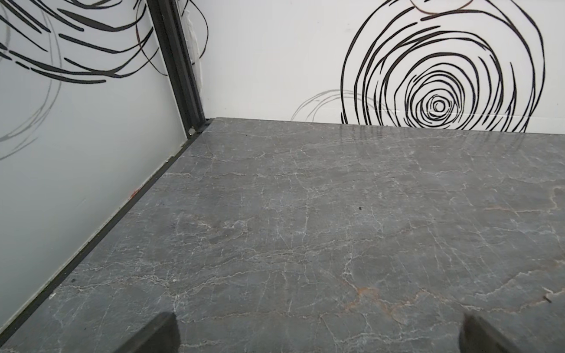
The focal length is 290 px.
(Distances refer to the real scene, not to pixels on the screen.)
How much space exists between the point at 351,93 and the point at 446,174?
213 millimetres

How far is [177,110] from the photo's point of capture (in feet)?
1.753

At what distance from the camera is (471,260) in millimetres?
248

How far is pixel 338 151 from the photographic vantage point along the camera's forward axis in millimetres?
404

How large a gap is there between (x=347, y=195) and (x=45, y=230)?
0.314m

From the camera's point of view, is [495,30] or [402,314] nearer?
[402,314]

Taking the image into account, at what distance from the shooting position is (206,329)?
0.772ft

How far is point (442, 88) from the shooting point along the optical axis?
44.1 centimetres

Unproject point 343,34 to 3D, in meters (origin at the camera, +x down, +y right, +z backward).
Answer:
(-0.212, 0.099, -0.446)

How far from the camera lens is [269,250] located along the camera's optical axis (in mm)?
285

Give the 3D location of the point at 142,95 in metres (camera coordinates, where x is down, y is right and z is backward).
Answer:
(-0.113, -0.202, -0.453)

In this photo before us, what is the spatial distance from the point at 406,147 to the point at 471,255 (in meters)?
0.181

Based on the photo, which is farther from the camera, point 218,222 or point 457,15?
point 457,15

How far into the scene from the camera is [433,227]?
0.924ft

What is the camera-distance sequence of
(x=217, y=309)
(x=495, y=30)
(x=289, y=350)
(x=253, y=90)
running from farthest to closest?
(x=253, y=90) > (x=495, y=30) > (x=217, y=309) > (x=289, y=350)

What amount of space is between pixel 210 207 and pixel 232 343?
14.8 centimetres

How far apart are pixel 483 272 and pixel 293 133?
0.303 meters

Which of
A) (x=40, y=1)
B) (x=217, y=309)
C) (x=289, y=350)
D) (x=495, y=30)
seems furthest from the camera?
(x=495, y=30)

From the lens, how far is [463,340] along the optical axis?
0.087 m

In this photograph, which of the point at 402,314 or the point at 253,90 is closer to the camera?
the point at 402,314

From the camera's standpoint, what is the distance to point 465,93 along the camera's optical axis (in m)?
0.436

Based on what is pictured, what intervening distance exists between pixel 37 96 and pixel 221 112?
27.9 cm

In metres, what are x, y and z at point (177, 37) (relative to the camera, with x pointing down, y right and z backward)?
(-0.212, -0.165, -0.486)
